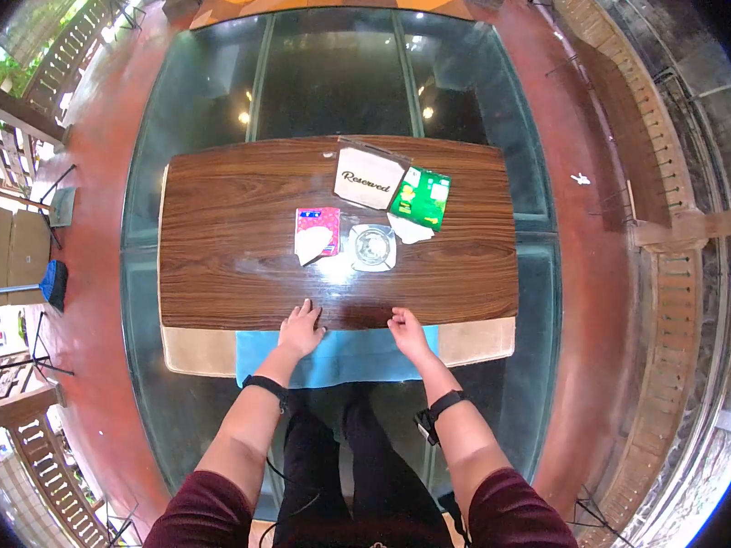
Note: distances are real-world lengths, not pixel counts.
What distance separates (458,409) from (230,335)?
37.18 inches

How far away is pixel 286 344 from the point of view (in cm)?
47.9

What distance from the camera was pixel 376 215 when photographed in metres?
0.67

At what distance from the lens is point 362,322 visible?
2.191ft

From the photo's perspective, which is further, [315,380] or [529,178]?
[529,178]

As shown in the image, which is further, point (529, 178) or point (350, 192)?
point (529, 178)

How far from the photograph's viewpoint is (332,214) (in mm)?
595

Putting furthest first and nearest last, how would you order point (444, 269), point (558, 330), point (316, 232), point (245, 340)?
point (558, 330), point (245, 340), point (444, 269), point (316, 232)

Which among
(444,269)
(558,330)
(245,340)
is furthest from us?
(558,330)

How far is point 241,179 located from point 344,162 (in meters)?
0.30

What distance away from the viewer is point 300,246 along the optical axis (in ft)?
1.93

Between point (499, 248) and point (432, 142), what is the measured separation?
32.8 centimetres

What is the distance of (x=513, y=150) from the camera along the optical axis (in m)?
1.26

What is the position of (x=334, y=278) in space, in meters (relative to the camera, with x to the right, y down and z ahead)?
(-0.073, 0.011, 0.657)

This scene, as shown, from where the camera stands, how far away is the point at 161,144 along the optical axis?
3.636ft

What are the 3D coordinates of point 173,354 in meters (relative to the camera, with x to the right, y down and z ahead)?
(-0.841, 0.359, 0.983)

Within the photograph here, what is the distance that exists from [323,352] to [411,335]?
1.741ft

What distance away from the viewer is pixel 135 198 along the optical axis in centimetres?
96.4

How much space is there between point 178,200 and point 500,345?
4.229 ft

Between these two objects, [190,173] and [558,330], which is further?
[558,330]

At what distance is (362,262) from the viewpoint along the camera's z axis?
65.8 centimetres

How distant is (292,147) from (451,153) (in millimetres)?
424

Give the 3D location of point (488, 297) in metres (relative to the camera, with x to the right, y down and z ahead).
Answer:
(0.315, 0.061, 0.671)
